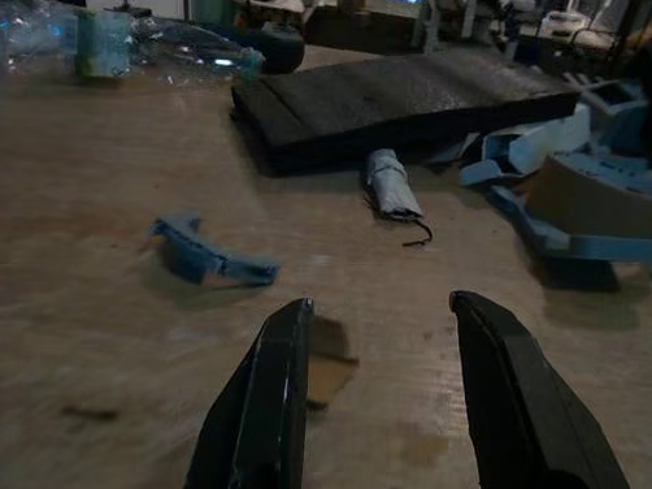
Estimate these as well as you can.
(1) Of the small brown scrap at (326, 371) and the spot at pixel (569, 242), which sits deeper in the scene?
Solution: The spot at pixel (569, 242).
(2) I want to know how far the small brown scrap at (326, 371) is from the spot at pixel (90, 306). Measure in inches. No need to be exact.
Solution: 4 in.
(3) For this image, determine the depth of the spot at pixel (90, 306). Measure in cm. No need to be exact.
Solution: 21 cm.
